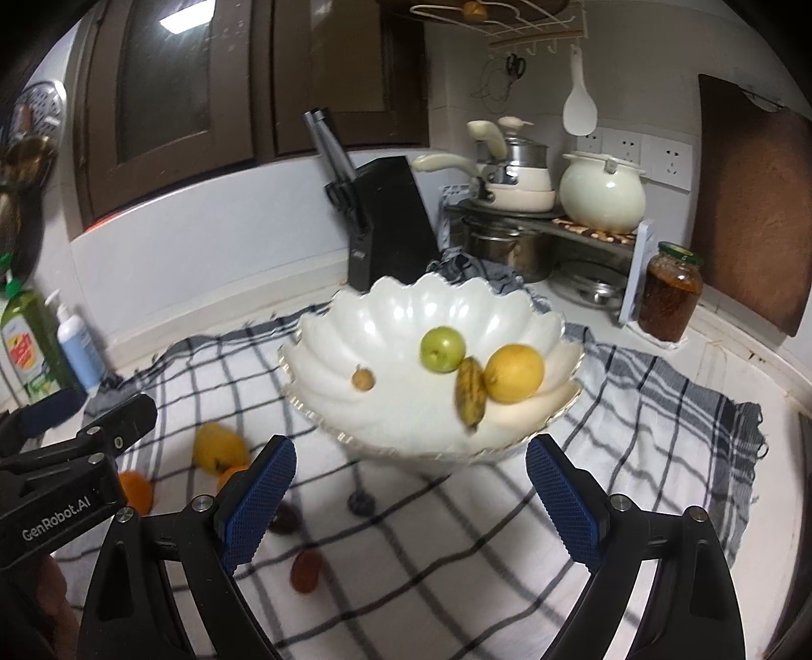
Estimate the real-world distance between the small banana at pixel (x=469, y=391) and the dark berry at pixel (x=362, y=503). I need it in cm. Approx. 13.0 centimetres
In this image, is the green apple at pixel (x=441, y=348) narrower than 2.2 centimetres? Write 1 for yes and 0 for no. 0
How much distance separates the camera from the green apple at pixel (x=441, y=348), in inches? Approx. 12.3 inches
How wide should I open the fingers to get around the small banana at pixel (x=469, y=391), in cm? Approx. 3.0 centimetres
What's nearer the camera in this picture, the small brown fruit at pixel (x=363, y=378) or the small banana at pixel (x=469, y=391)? The small banana
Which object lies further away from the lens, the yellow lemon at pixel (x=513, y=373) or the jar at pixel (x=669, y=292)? The jar
